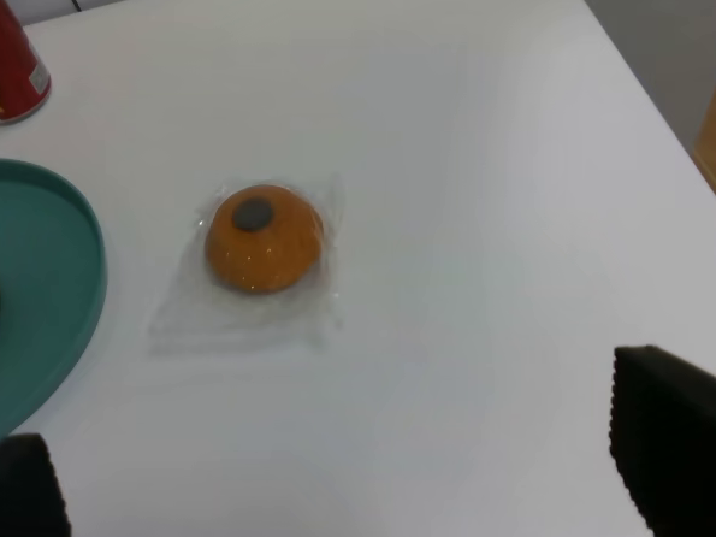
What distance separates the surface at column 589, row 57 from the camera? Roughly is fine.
~21 inches
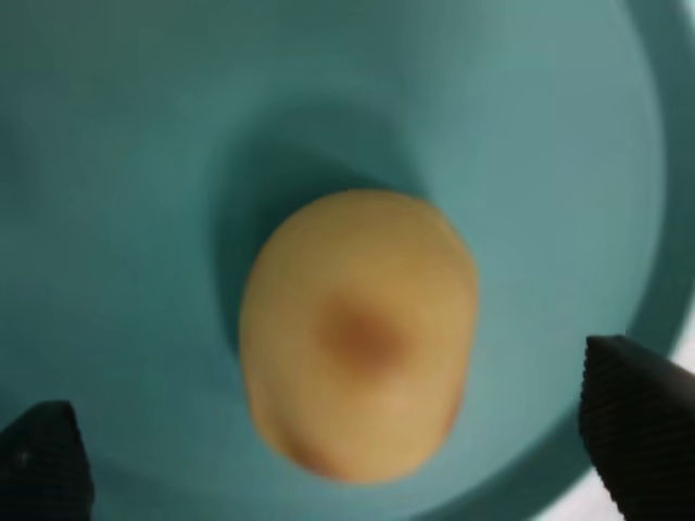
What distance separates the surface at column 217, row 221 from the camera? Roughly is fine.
~7 inches
